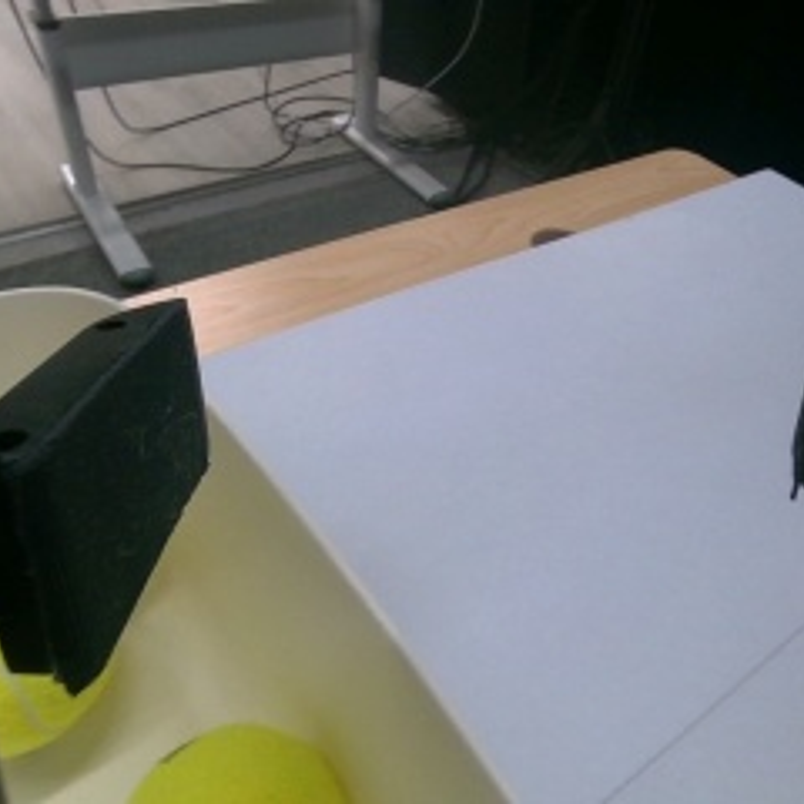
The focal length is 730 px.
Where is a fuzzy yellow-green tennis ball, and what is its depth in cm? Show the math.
Pixel: (239, 765)
Edges: (159, 763), (329, 763)
Apparent size = 329 − 159 = 170 px
True size ≈ 4.8 cm
Depth = focal length × true size / apparent size = 730 × 4.8 / 170 = 20.6 cm
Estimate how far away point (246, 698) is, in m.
0.262
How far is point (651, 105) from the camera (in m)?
1.577
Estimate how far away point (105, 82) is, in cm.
155.9
